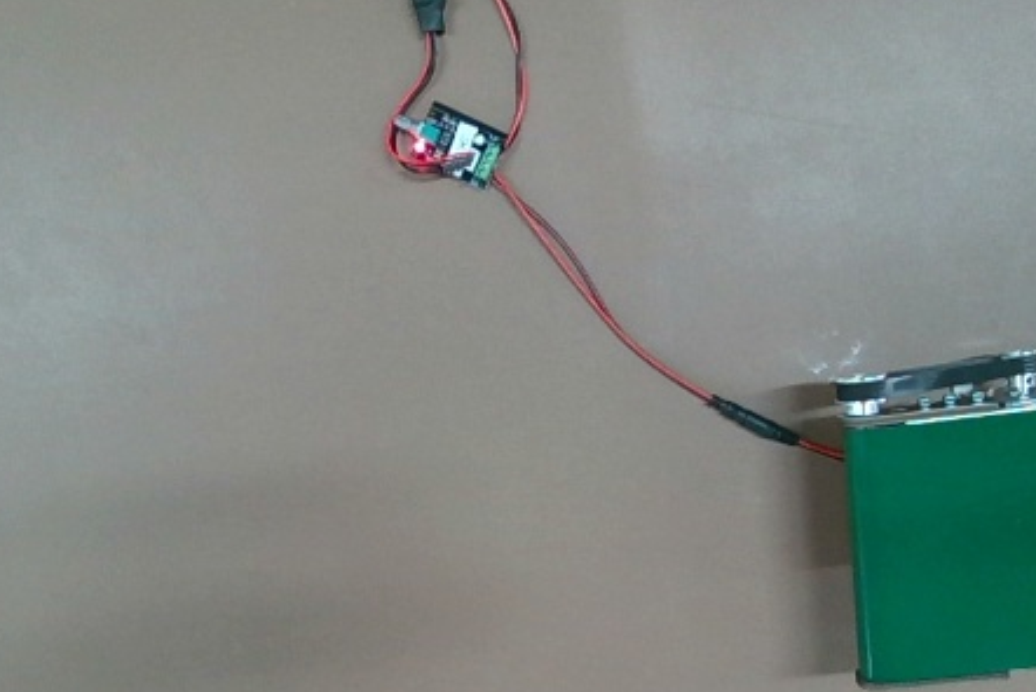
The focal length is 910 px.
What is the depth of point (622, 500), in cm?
57.6
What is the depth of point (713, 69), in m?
0.532
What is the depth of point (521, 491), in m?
0.578
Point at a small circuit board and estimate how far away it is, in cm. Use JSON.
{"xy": [453, 139], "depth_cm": 53.7}
